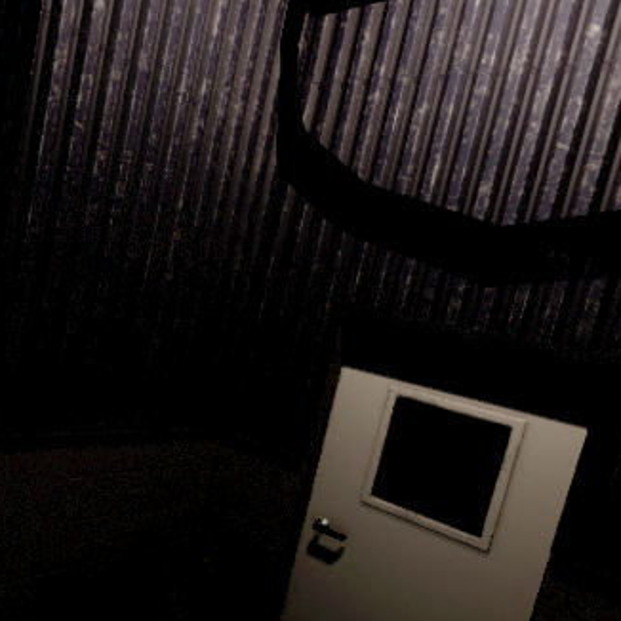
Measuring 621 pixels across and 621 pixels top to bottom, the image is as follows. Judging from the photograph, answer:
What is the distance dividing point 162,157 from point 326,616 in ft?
10.3

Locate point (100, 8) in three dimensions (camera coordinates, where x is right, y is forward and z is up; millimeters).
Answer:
(-1054, 3061, 1449)

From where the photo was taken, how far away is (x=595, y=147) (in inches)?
139

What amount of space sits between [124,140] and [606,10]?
2.52m

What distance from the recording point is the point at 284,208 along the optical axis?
4433mm

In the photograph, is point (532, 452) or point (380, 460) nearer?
point (532, 452)

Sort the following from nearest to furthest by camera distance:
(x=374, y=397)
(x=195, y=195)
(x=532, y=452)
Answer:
(x=532, y=452), (x=195, y=195), (x=374, y=397)

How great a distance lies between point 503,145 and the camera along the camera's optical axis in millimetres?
3751

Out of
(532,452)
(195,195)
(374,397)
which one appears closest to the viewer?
(532,452)

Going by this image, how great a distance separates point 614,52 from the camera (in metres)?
3.56

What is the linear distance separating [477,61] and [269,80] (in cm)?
125

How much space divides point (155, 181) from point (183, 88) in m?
0.55

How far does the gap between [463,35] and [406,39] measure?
1.16 feet

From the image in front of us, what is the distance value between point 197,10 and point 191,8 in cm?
5

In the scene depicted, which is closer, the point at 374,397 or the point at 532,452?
the point at 532,452

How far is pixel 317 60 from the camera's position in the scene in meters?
4.47

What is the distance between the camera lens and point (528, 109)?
3.72 meters

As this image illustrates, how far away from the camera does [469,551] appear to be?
3.64m

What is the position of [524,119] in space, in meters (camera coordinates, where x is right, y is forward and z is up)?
(1.09, 3.72, 0.99)

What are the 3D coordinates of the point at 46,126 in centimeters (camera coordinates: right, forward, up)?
(-128, 289, 87)

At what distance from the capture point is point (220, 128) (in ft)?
12.9

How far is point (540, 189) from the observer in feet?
11.9
